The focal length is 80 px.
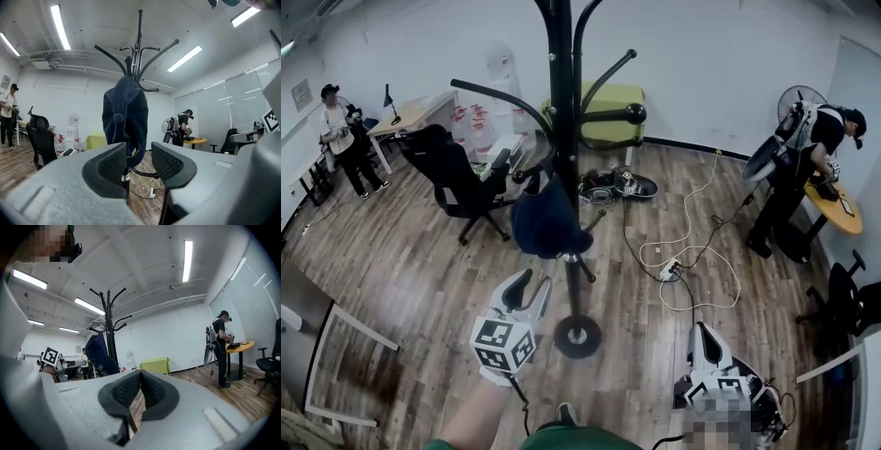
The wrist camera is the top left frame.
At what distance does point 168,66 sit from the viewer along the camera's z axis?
3.051 metres

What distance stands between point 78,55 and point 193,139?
474.8cm

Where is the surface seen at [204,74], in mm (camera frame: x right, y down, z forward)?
(2421, -1366, 2152)

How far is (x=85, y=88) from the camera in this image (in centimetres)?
232.2

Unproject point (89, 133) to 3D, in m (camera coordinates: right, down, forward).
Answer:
(-1.712, 0.739, 2.236)

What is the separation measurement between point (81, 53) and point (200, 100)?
4611 millimetres

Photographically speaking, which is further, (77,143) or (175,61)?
(175,61)

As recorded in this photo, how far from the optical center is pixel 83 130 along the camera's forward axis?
2165 millimetres

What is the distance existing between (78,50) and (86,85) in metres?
1.261

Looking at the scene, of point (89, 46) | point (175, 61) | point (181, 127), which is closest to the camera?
point (181, 127)

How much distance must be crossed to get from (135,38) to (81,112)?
10.196ft

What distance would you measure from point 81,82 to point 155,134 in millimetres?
3643

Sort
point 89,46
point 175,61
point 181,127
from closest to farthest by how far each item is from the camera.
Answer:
point 181,127 → point 89,46 → point 175,61

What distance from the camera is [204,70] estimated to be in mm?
2109

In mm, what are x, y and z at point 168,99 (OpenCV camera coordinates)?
(1413, -680, 3696)

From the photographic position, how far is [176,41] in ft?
0.664

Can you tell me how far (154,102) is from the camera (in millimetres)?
3369

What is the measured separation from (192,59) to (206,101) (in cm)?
168.3

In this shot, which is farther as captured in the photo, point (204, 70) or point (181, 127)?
point (204, 70)

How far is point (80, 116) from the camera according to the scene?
7.139ft

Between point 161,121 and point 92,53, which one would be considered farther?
point 161,121

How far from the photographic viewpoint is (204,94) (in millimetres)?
2157

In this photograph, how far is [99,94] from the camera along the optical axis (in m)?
2.507
